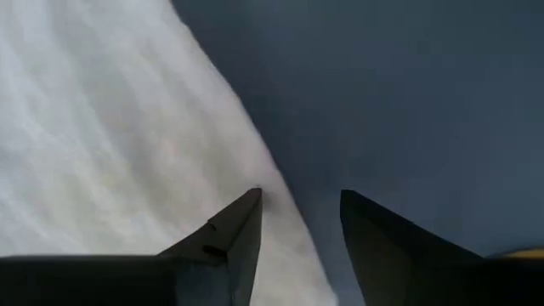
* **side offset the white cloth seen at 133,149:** Left 6.3 cm
